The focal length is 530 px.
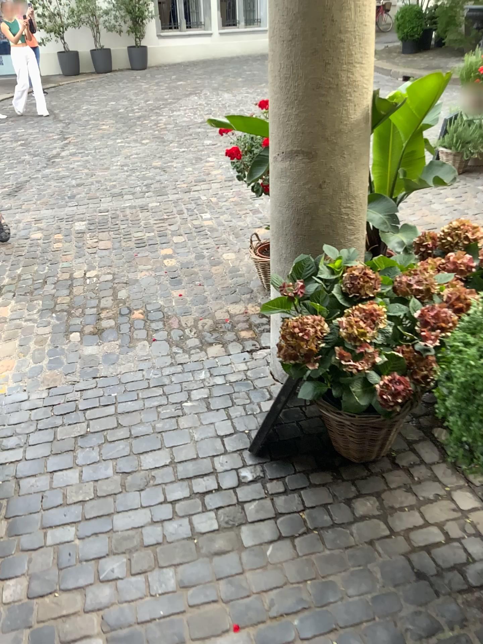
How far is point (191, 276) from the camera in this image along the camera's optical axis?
3.52 meters

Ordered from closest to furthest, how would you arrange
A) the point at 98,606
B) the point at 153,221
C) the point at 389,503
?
1. the point at 98,606
2. the point at 389,503
3. the point at 153,221

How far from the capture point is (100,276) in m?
3.62

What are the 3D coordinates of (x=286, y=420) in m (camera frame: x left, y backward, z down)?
(-0.19, -2.18, 0.43)

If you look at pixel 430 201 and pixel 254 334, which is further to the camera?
pixel 430 201

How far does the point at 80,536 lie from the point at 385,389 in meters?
1.09

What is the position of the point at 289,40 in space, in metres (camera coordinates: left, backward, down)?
(-0.16, -1.74, -0.89)

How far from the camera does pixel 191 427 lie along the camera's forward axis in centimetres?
221

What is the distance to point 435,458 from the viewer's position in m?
1.96

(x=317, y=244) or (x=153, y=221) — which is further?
(x=153, y=221)

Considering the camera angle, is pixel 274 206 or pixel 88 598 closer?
pixel 88 598

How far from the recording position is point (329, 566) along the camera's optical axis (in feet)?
5.31

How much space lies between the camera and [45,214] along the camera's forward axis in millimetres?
4848

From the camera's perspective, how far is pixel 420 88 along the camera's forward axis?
197 centimetres

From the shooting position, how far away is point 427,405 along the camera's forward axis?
1945mm

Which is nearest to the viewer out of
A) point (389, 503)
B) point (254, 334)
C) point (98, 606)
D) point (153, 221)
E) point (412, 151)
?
point (98, 606)

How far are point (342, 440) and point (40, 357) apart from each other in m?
1.67

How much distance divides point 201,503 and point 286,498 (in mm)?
297

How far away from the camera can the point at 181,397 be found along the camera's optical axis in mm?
2404

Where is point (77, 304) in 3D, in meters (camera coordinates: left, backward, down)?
(1.00, -3.29, -0.07)

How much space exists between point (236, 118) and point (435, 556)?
189 centimetres

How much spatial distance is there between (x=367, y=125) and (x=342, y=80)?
9.1 inches

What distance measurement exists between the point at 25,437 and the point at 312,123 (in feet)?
5.49
